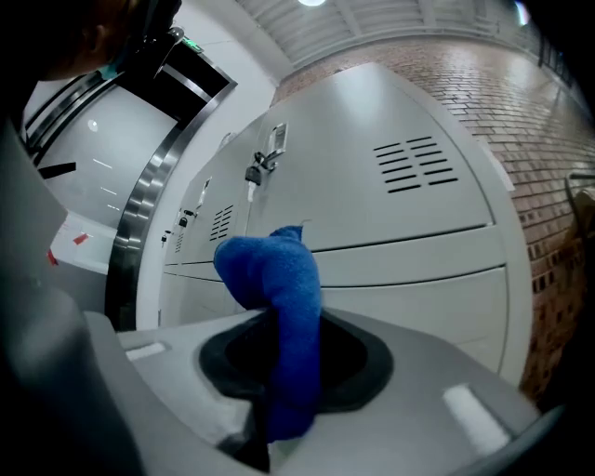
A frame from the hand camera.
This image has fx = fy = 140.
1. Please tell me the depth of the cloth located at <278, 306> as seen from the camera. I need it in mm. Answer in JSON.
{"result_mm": 85}
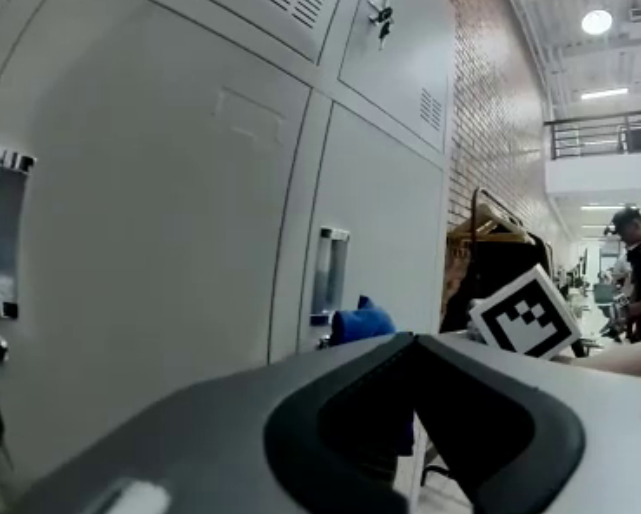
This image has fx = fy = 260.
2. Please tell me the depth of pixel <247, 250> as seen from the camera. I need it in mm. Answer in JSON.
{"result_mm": 244}
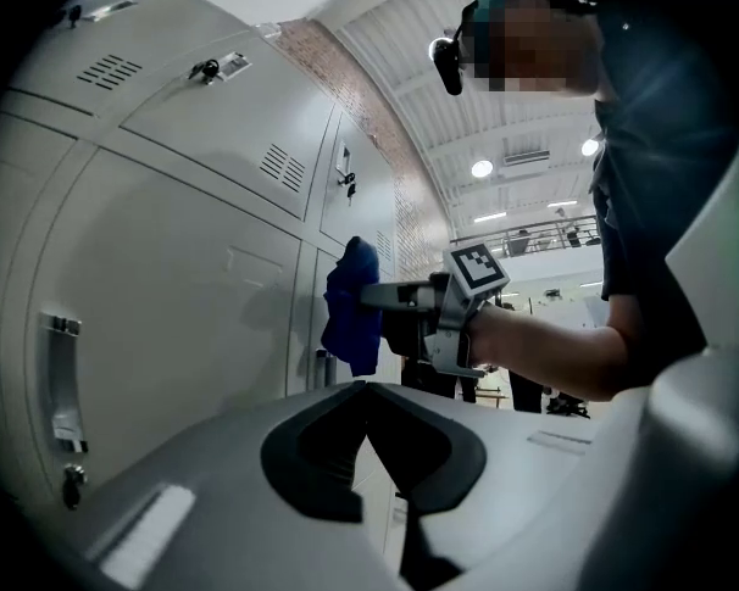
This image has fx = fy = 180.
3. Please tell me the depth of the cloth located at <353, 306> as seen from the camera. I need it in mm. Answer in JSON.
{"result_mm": 225}
